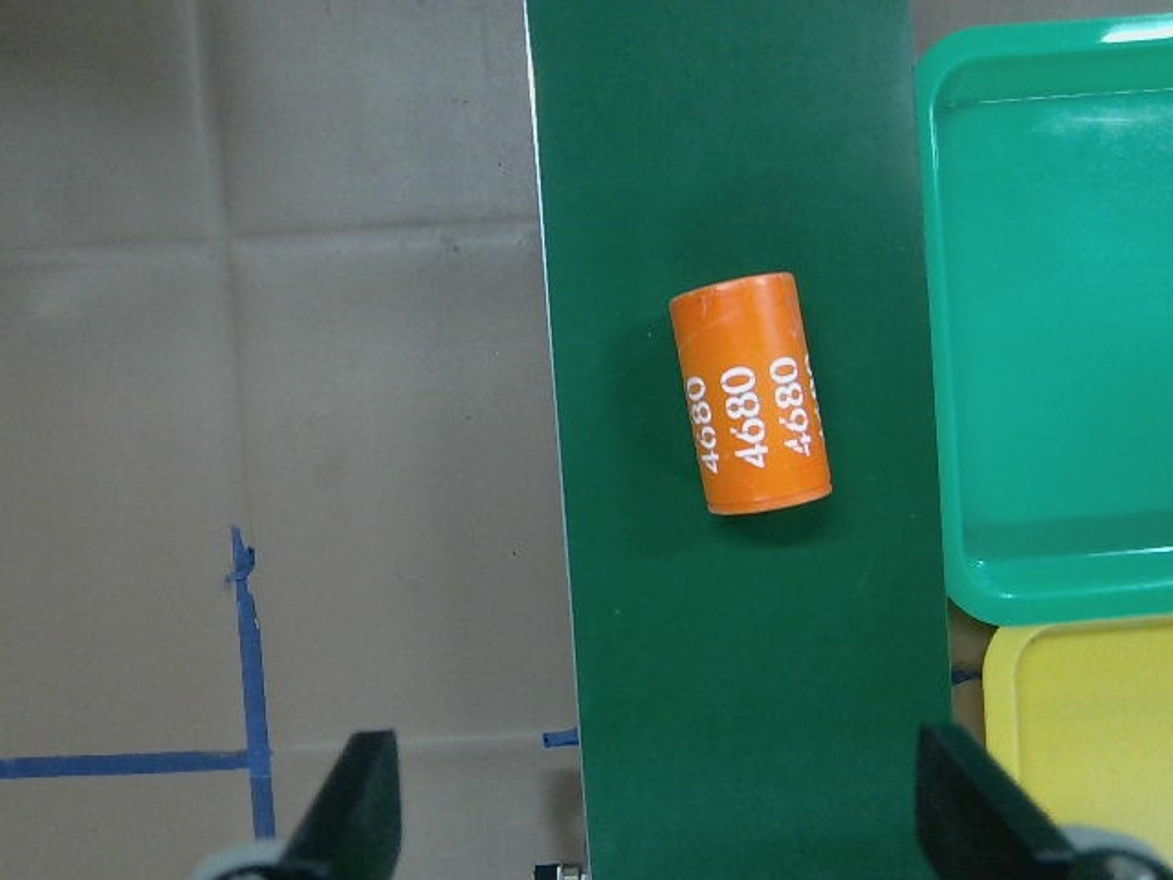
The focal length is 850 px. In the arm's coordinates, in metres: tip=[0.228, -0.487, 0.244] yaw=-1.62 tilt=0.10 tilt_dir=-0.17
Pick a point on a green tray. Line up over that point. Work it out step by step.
Green tray: pixel (1045, 118)
Going straight down, the gripper lands at: (617, 592)
Error right in the image ≈ 0.205 m
Error up in the image ≈ 0.208 m
Image right, in the arm's axes = (cos(yaw), sin(yaw)) = (cos(-1.62), sin(-1.62)) = (-0.049, -0.999)
Image up, in the arm's axes = (-sin(yaw), cos(yaw)) = (0.999, -0.049)
Move = error right × image right + error up × image up = 0.205 × (-0.049, -0.999) + 0.208 × (0.999, -0.049) = (0.198, -0.215) m
New position = tip + move = (0.228, -0.487) + (0.198, -0.215) = (0.426, -0.702) m
Length of the move = √(0.198² + (-0.215)²) = 0.292 m
Lined up to begin with (within 0.02 m)? 0.292 ≥ 0.02, so no
